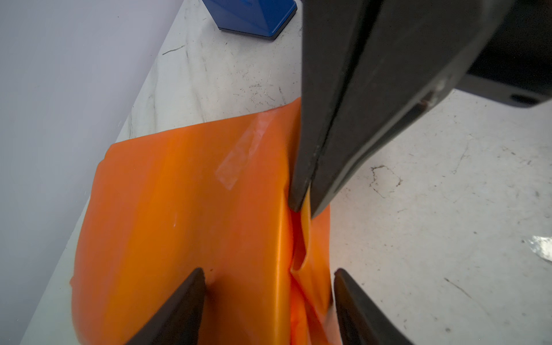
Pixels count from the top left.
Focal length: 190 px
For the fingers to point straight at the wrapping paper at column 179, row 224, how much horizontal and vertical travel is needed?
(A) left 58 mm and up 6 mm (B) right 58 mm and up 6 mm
(A) left 58 mm and up 6 mm
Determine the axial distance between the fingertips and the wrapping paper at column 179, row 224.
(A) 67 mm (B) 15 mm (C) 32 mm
(C) 32 mm
